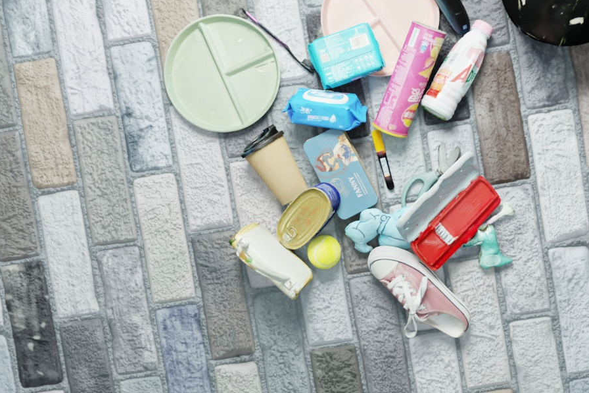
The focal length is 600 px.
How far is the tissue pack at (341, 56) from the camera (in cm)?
114.0
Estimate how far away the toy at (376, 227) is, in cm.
116.7
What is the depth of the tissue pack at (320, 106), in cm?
114.8
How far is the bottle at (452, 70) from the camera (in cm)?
115.8
